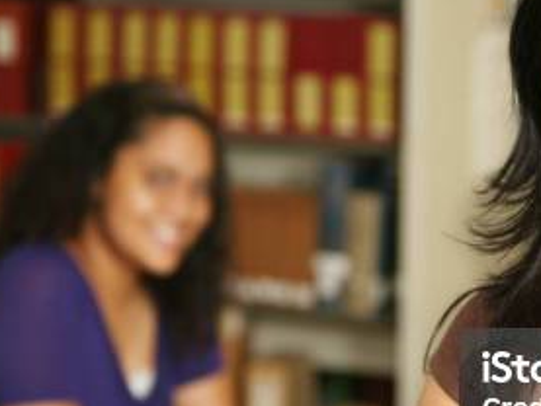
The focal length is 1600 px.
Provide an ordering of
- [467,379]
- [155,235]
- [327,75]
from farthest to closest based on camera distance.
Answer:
[327,75] → [155,235] → [467,379]

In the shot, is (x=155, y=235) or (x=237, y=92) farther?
(x=237, y=92)

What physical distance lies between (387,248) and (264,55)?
58 centimetres

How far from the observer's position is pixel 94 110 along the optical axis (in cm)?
262

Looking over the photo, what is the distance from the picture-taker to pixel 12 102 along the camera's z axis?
4.23m

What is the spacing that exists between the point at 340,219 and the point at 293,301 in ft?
0.79

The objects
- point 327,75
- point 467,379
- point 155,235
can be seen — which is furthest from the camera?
point 327,75

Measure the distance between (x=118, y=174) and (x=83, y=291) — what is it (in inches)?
8.5

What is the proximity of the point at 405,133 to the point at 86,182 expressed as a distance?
4.82ft

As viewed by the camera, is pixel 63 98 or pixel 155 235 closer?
pixel 155 235

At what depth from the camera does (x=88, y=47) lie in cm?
416

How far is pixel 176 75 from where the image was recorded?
410 centimetres

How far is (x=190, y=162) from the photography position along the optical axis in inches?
102

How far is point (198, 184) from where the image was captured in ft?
8.60

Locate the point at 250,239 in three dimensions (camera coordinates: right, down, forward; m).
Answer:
(-0.05, 0.09, 4.10)

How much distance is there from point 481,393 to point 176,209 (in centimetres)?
134

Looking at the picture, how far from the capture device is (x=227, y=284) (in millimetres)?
2719

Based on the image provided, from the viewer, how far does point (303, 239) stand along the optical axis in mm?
4063

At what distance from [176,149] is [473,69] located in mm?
1406

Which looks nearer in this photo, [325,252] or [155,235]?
[155,235]

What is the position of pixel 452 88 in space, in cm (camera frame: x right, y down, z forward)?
(44, -27, 384)

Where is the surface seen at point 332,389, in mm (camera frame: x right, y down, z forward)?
(167, 500, 4269)

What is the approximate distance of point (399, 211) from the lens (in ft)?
13.2
